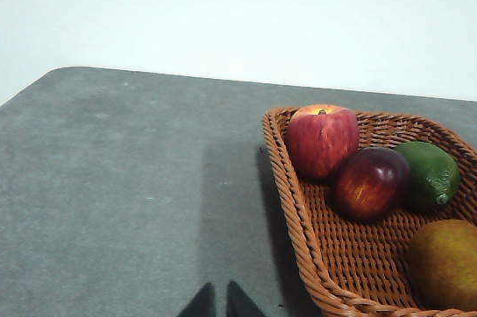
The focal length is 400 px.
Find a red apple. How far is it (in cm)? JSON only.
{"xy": [321, 139], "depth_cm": 36.2}
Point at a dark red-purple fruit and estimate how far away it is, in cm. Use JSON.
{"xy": [370, 183], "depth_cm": 31.9}
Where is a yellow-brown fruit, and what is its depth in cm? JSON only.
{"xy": [452, 263], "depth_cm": 24.9}
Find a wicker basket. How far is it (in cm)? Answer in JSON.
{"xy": [312, 241], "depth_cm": 23.5}
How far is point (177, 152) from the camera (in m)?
0.45
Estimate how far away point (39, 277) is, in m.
0.27
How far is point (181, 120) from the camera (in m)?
0.53
